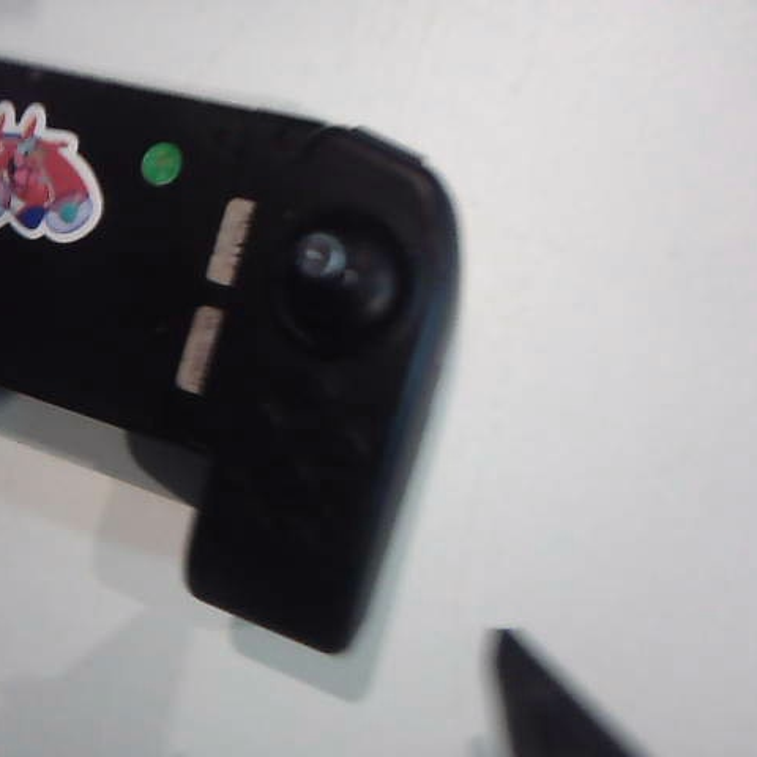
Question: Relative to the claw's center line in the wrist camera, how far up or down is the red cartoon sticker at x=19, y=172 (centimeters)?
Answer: up 3.2 centimetres

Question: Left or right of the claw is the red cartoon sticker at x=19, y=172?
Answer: left

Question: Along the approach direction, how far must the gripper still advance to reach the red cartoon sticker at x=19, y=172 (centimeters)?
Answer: 11.4 centimetres

